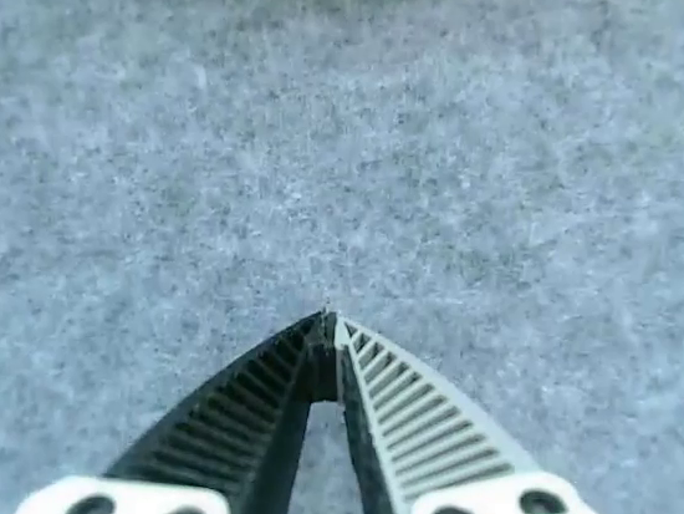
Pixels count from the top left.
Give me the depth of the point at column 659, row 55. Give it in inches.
roughly 5.1 in
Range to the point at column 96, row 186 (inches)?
roughly 5.3 in
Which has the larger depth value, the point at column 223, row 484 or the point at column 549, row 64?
the point at column 549, row 64
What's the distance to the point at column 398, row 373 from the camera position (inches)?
roughly 4.1 in
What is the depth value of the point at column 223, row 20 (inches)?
roughly 5.3 in
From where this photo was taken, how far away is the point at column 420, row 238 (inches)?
roughly 5.1 in
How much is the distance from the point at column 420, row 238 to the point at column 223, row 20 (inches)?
roughly 2.8 in
